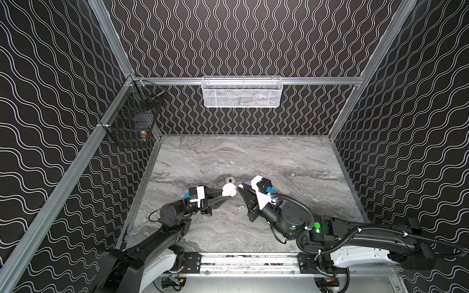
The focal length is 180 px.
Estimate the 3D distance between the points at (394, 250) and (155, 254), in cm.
61.6
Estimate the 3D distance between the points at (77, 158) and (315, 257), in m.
0.981
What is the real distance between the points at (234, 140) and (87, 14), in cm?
86.8
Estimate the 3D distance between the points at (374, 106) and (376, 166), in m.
0.288
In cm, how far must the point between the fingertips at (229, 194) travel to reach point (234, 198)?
2.1
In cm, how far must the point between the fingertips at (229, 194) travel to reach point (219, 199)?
3.9
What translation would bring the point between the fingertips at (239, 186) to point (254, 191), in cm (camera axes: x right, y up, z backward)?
3.7, 0.5, 9.8
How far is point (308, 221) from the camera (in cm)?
41.1
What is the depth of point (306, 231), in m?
0.439
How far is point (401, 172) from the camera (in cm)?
73.0
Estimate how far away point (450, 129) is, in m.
0.549
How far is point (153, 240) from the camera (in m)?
0.526
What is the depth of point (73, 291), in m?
0.613
